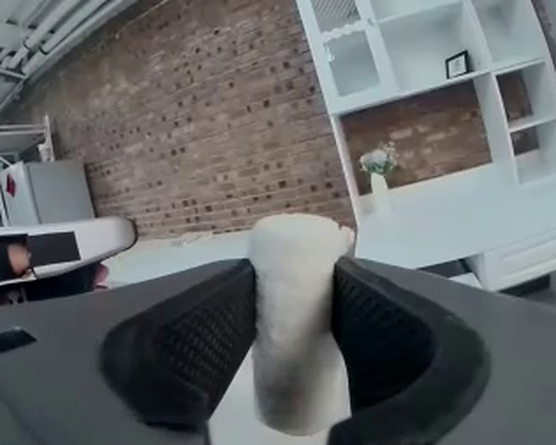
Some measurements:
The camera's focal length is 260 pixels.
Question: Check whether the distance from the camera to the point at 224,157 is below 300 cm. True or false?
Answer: true

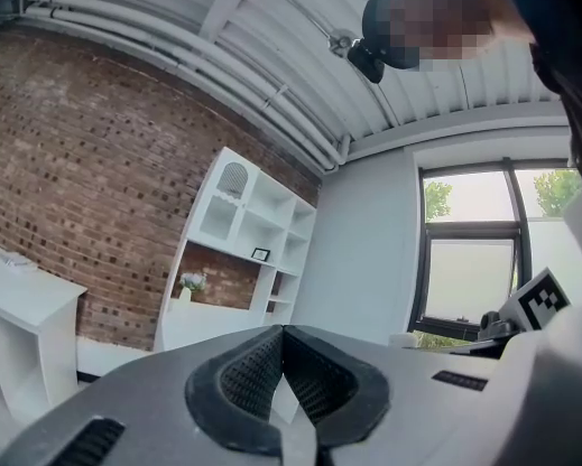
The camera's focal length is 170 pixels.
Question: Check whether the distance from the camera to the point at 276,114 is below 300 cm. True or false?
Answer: true

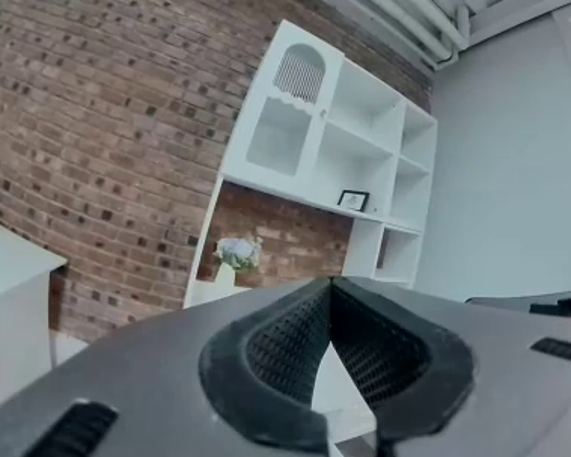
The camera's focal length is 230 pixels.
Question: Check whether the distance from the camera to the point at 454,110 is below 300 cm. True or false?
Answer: true

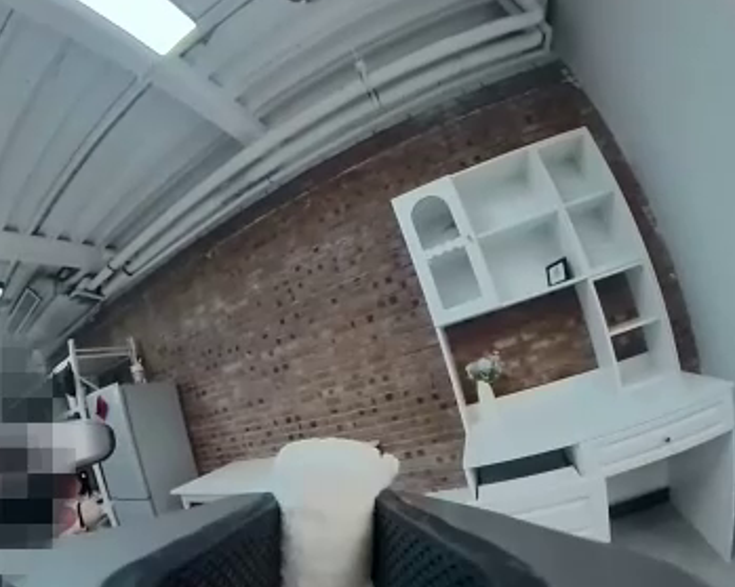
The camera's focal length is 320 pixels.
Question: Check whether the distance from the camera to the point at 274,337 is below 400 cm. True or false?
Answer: true

